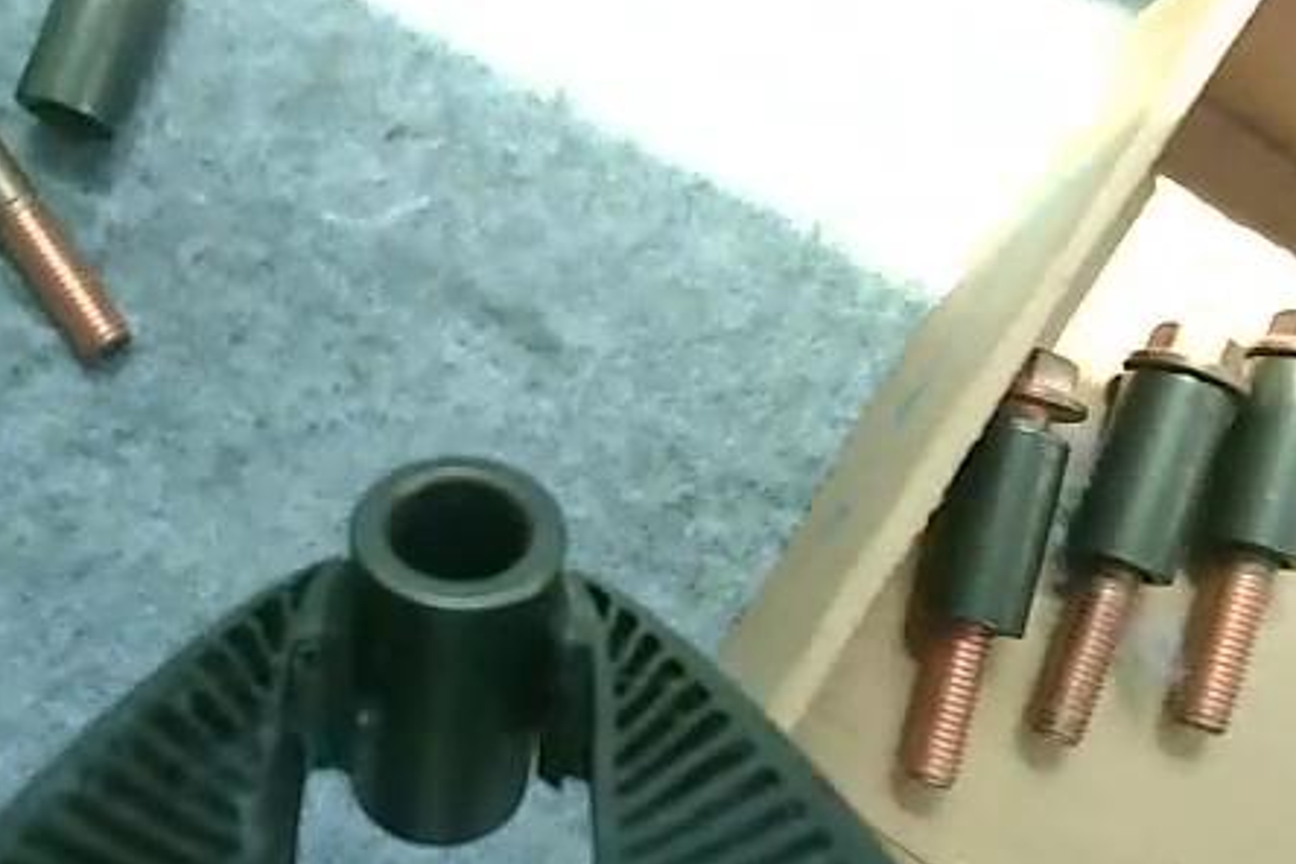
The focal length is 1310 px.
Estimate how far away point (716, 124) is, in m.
0.246
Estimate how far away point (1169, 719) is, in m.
0.233
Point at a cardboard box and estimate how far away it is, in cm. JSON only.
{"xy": [923, 450], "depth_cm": 19.0}
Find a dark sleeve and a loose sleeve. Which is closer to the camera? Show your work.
Dark sleeve: at (430, 742), depth ≈ 12.1 cm
Loose sleeve: at (97, 21), depth ≈ 22.6 cm
Comparison: 12.1 < 22.6
Answer: dark sleeve
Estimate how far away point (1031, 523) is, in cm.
22.1
